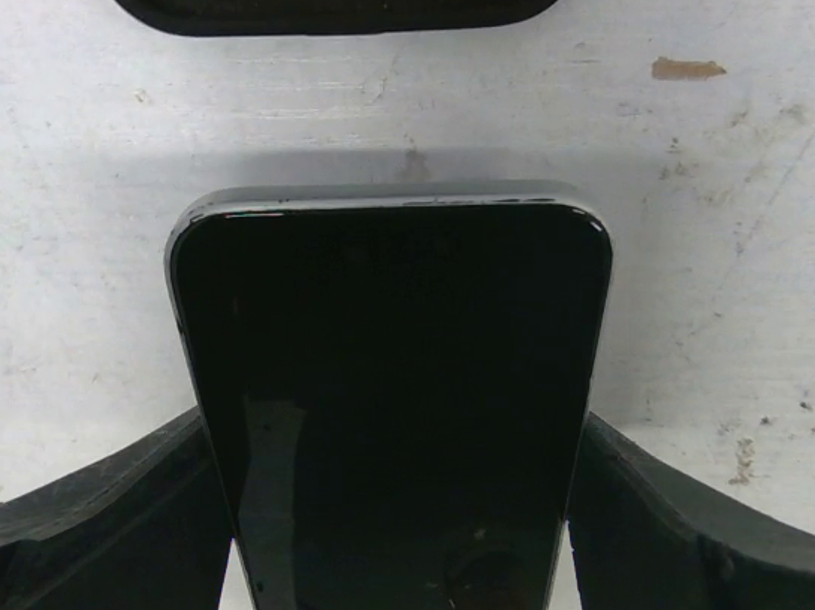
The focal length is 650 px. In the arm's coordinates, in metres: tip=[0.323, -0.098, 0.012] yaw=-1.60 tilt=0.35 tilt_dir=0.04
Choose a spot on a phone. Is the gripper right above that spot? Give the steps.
Phone: pixel (388, 310)
Where the gripper would land: (400, 417)
Error right in the image ≈ 0.001 m
Error up in the image ≈ 0.042 m
Image right, in the arm's axes = (cos(yaw), sin(yaw)) = (cos(-1.60), sin(-1.60)) = (-0.029, -1.000)
Image up, in the arm's axes = (-sin(yaw), cos(yaw)) = (1.000, -0.029)
Move = error right · image right + error up · image up = 0.001 · (-0.029, -1.000) + 0.042 · (1.000, -0.029) = (0.042, -0.002) m
Goal = tip + move = (0.323, -0.098) + (0.042, -0.002) = (0.365, -0.100) m
Length of the move = √(0.042² + (-0.002)²) = 0.042 m
Lined up (within 0.02 m)? 0.042 ≥ 0.02, so no
